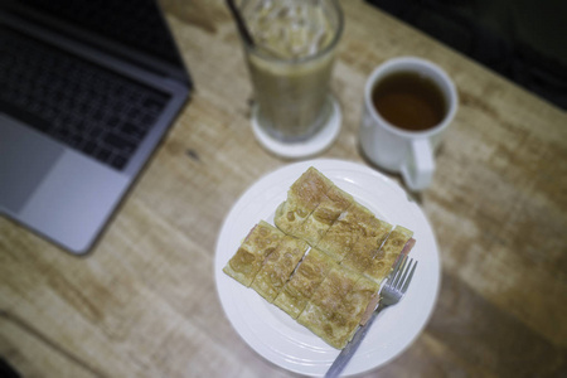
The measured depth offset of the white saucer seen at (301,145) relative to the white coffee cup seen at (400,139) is 4.0 in.
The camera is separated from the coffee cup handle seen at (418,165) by 18.7 in.
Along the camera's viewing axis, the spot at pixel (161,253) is 22.7 in out.
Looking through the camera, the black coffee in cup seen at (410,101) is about 20.8 in away.
